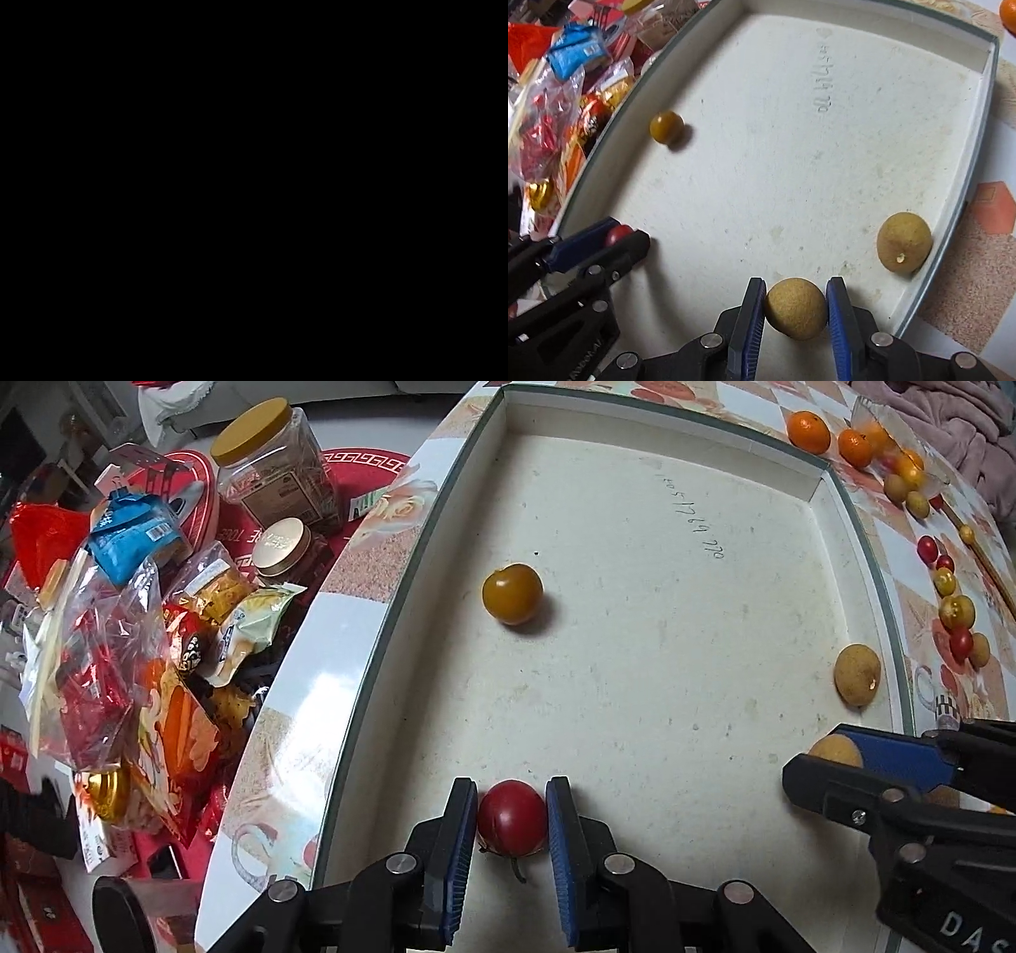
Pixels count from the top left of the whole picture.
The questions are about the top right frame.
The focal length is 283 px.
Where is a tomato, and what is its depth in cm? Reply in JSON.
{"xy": [666, 126], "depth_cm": 16.3}
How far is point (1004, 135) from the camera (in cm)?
13.3
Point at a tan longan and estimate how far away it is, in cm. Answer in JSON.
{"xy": [796, 307], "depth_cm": 10.8}
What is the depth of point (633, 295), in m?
0.160
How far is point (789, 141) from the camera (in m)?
0.158
